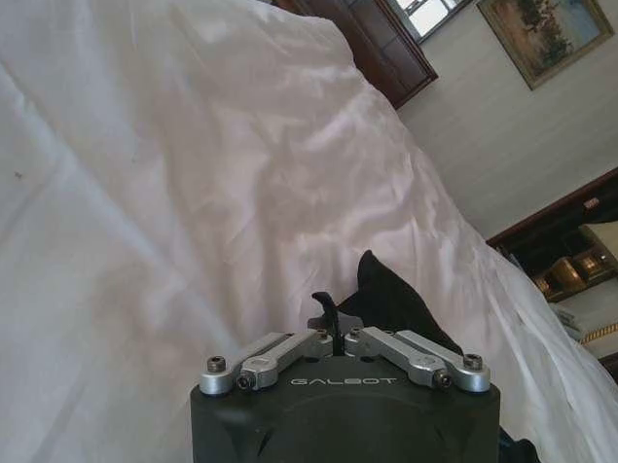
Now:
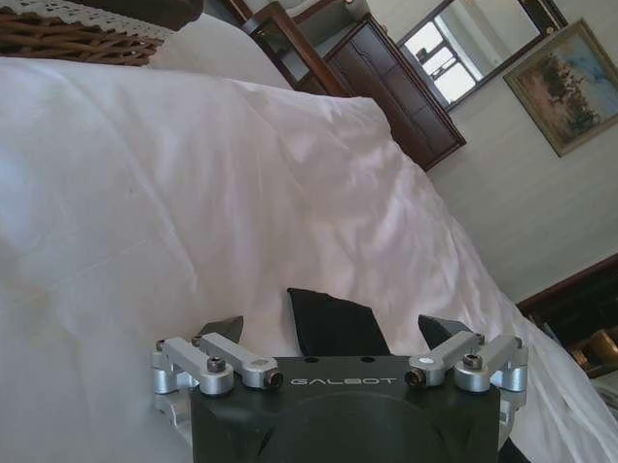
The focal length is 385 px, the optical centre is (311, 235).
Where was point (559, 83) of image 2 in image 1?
[533, 9]
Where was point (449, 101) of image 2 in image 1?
[421, 34]
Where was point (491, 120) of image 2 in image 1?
[464, 52]
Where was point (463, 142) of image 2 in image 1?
[435, 76]
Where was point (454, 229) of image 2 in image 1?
[418, 157]
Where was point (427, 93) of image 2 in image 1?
[398, 25]
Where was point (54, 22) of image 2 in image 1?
out of view
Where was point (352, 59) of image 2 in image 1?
out of view
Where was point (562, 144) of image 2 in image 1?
[534, 76]
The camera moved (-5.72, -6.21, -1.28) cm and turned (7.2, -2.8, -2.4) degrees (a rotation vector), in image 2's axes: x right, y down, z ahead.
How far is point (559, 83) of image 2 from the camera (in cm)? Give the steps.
Same point in image 1: (533, 9)
Lens distortion: small
With the camera's turn undone = (533, 9) rotated by (-7.2, 2.8, 2.4) degrees = (552, 74)
Disparity in y = 74 - 83 = -9 px, too small to triangulate
Estimated depth ≈ 286.7 cm
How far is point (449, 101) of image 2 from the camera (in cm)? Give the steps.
Same point in image 1: (421, 34)
Lens distortion: small
With the camera's turn undone = (421, 34) rotated by (-7.2, 2.8, 2.4) degrees = (442, 94)
Disparity in x = 442 - 449 = -7 px, too small to triangulate
Estimated depth ≈ 306.8 cm
